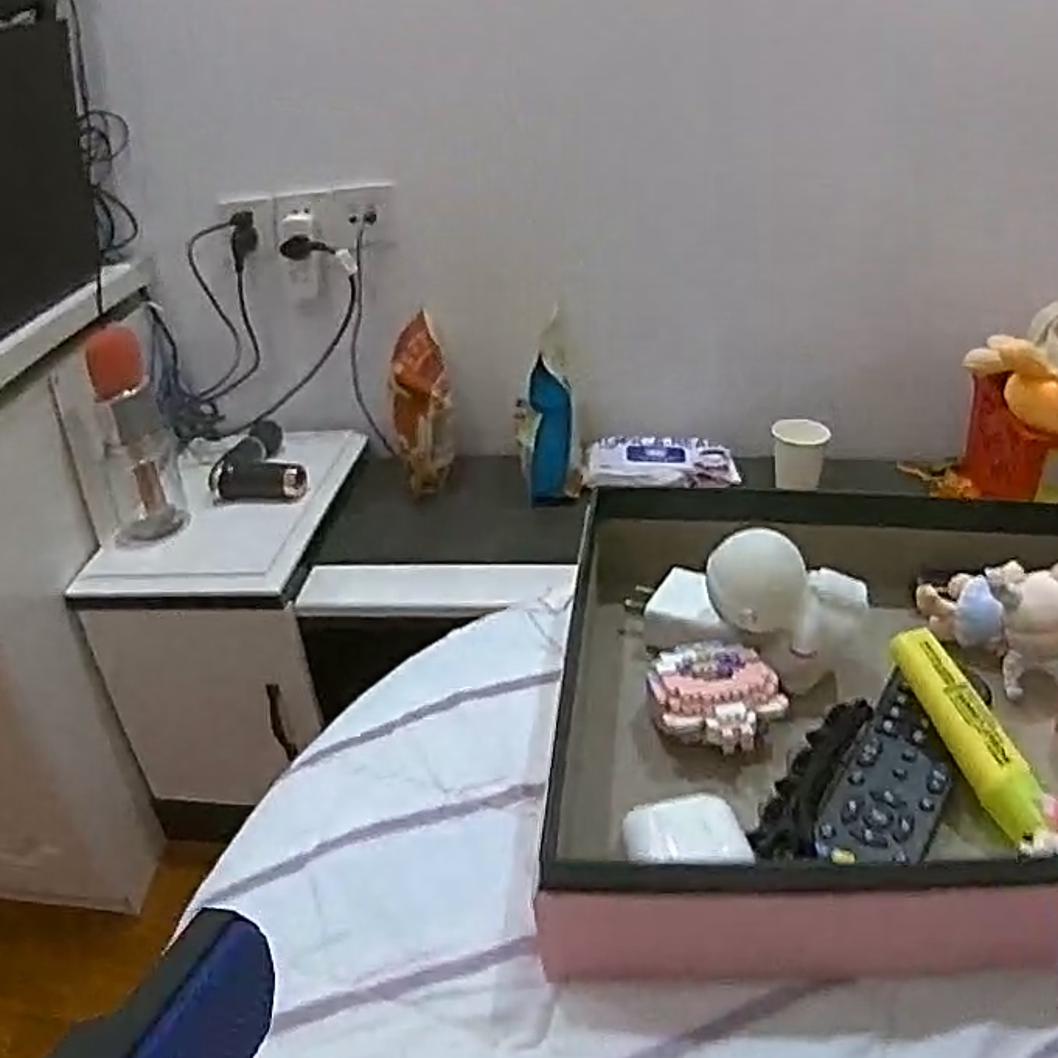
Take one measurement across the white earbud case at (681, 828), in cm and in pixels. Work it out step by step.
Physical span ≈ 4.3 cm
Edge pixels: (622, 828), (743, 828)
Apparent span = 743 - 622 = 121 px
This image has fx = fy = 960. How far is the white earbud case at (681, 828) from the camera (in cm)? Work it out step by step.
Depth = focal length × physical span / apparent span = 960 × 4.3 / 121 = 34.1 cm
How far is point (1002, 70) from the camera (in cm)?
100.0
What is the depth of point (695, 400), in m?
1.280
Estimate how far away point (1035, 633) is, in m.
0.401
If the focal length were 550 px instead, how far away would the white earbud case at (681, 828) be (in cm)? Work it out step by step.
Depth = focal length × physical span / apparent span = 550 × 4.3 / 121 = 19.5 cm
